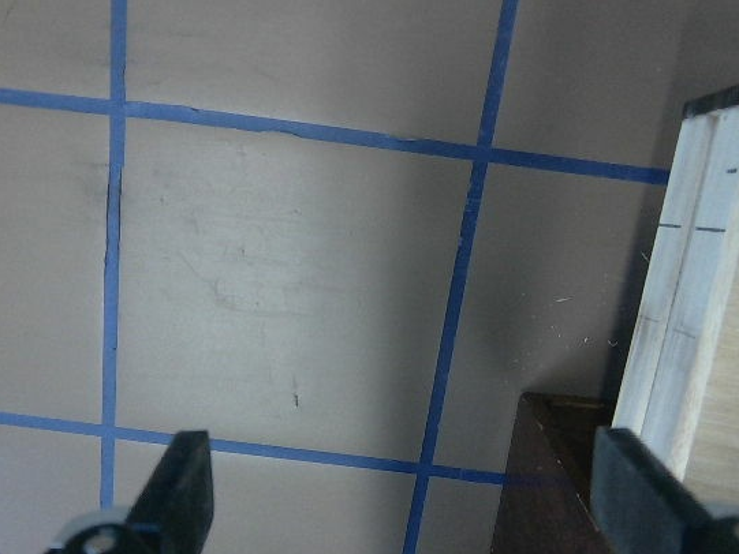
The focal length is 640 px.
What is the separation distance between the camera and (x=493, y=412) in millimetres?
470

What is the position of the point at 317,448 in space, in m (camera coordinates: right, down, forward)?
(-0.039, 0.129, 0.477)

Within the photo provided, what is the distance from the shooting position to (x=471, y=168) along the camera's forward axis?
424mm

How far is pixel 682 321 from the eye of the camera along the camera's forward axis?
301 mm

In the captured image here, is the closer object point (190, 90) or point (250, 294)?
point (190, 90)

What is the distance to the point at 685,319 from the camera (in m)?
0.30

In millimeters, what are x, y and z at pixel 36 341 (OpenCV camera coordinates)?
(-240, 47, 453)

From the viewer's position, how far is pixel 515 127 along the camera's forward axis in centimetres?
41.7

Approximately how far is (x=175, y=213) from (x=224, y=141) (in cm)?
6.0

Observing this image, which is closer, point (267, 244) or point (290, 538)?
point (267, 244)

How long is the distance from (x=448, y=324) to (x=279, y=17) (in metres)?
0.23

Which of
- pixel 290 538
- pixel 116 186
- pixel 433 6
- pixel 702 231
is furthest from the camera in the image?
pixel 290 538

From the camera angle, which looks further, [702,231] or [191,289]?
[191,289]

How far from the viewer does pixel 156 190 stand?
42.6 cm

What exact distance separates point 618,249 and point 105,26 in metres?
0.36

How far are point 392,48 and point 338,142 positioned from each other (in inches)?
2.67

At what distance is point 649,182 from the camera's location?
1.401 feet

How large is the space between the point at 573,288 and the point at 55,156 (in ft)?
1.19

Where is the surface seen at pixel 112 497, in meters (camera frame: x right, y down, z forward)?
(-0.198, 0.170, 0.487)

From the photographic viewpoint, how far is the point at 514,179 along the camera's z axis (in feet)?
1.40

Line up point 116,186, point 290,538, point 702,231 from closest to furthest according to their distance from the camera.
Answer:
point 702,231 < point 116,186 < point 290,538

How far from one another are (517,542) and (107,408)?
30.8 centimetres

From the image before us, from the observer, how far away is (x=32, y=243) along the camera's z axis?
435mm
